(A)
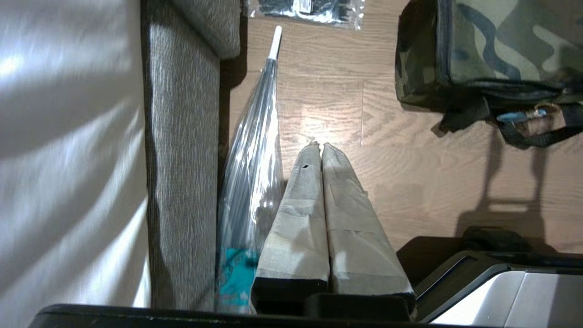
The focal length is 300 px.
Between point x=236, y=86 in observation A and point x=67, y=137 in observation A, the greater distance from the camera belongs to point x=236, y=86 in observation A.
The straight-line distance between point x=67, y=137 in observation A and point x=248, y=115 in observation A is 0.397 metres.
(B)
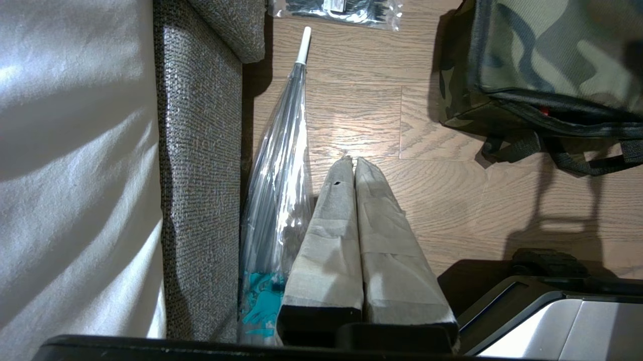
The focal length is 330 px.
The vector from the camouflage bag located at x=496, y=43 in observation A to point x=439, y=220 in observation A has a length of 0.329 metres.
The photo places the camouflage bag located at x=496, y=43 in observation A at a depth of 0.407 metres.
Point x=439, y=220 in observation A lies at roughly 0.584 metres from the camera.
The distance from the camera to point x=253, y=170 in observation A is 0.531 metres.
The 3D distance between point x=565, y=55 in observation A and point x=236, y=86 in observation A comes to 0.528 metres.
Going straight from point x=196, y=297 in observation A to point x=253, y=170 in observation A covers 0.226 metres.
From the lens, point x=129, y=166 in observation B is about 0.221 metres away.
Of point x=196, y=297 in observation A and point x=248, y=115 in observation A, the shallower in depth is point x=196, y=297 in observation A.
